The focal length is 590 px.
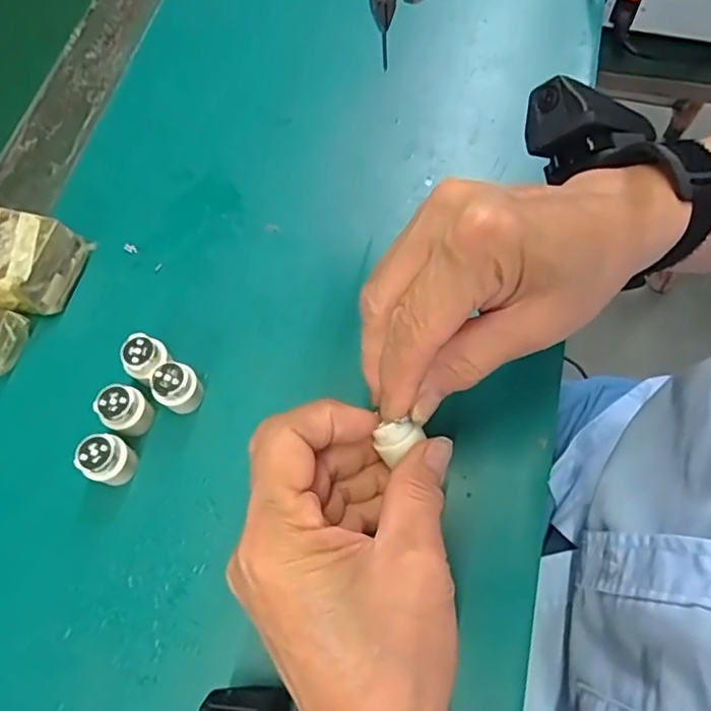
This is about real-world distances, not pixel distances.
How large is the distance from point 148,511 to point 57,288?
0.135 meters

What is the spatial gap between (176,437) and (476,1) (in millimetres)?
352

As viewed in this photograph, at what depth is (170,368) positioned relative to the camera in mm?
282

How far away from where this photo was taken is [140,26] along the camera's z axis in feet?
1.372

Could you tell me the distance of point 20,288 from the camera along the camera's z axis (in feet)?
0.998

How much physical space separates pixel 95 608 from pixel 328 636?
0.463ft

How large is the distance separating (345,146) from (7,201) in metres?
0.209

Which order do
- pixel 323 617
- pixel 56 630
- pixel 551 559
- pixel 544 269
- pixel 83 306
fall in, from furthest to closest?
pixel 551 559 → pixel 83 306 → pixel 56 630 → pixel 544 269 → pixel 323 617

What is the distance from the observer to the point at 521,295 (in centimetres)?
20.6

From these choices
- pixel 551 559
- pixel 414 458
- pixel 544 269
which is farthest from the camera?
pixel 551 559

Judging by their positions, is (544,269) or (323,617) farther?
(544,269)

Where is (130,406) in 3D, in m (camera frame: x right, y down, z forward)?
(-0.106, 0.024, 0.279)

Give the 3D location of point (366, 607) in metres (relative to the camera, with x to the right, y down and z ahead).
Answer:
(0.003, 0.079, 0.185)

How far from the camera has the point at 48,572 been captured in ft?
0.902

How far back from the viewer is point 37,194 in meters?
0.363

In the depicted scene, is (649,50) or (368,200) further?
(649,50)

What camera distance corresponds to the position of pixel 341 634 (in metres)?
0.181

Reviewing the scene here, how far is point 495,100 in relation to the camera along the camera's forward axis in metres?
0.372

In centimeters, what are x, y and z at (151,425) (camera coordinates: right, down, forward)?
(-10.3, 3.5, 29.8)

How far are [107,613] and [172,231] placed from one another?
0.676 ft

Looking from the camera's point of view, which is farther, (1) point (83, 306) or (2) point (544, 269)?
(1) point (83, 306)

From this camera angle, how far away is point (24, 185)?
36.5cm

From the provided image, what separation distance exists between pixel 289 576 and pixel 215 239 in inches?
8.54
